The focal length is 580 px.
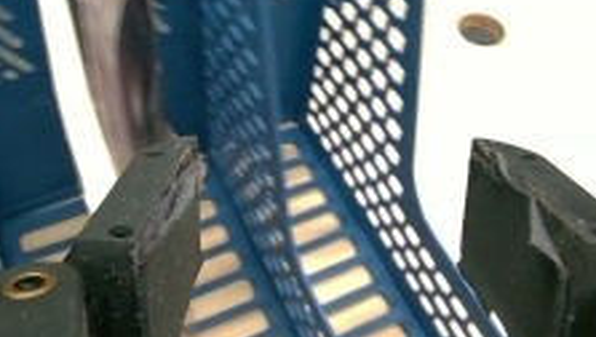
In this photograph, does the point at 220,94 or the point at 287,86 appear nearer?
the point at 220,94

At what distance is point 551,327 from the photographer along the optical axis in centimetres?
8.1

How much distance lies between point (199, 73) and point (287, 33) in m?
0.068

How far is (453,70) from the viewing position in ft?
1.810

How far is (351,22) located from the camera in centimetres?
35.5

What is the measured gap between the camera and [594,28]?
0.603 m

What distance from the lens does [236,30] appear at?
292mm

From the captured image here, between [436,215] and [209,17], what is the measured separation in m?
0.240

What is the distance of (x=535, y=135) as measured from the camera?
515 mm

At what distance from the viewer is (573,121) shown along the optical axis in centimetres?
52.6

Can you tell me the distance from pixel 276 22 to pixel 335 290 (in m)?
0.192

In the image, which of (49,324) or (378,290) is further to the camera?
(378,290)

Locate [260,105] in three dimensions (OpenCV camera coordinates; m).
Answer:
(-0.019, -0.032, 0.295)

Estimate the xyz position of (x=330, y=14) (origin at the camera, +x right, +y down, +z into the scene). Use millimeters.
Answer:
(21, -101, 380)

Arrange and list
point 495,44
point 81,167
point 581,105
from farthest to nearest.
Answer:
point 495,44 > point 581,105 > point 81,167

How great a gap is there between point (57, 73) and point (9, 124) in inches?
8.70

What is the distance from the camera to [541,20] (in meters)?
0.602

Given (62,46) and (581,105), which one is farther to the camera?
(581,105)

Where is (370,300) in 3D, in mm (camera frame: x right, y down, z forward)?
(51, 94, 415)

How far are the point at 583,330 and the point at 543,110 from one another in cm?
49.6

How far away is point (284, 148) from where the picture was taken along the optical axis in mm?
485

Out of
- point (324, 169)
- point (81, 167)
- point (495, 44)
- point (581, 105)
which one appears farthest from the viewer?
point (495, 44)

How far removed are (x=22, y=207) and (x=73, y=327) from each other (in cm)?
40.2
